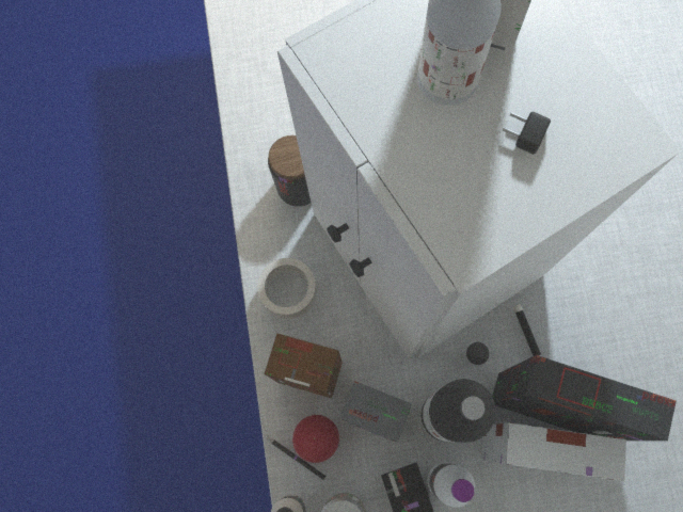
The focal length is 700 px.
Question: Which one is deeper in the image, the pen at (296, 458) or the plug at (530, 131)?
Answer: the pen

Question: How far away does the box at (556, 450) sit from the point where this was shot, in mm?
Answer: 976 millimeters

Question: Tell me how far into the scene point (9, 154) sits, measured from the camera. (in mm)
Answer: 2157 millimeters

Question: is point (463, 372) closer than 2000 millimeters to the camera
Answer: yes

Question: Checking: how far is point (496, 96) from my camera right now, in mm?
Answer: 734 millimeters

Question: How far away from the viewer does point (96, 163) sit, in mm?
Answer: 2141 millimeters

